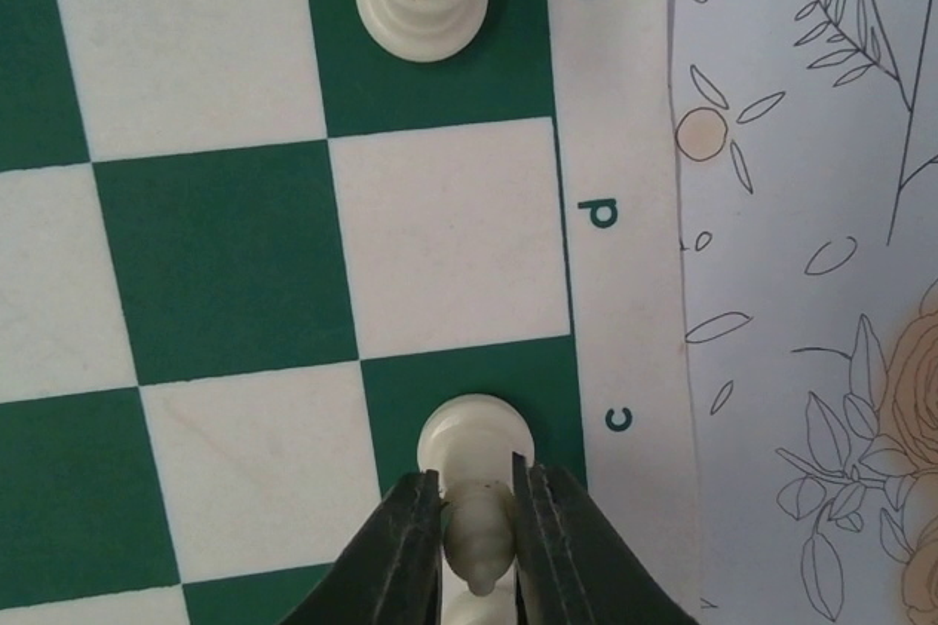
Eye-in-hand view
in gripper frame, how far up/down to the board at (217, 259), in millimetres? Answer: up by 30
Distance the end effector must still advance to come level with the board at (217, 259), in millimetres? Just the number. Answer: 22
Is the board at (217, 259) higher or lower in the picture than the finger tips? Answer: higher
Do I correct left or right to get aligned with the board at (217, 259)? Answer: left
